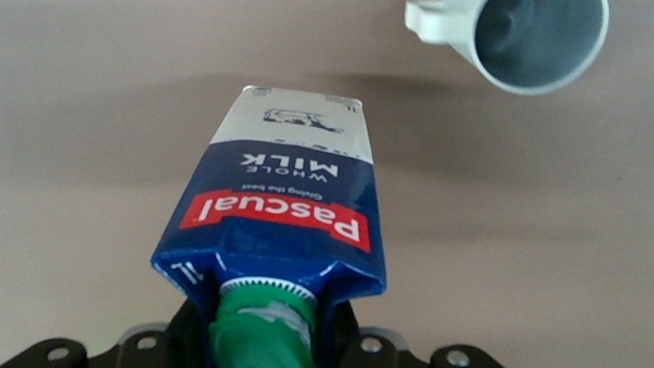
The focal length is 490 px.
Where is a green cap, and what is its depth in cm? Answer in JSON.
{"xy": [262, 356], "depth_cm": 12.3}
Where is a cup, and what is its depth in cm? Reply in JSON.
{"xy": [525, 19], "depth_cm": 37.7}
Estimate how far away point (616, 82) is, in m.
0.397
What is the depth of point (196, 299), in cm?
13.6
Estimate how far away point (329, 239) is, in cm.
14.0
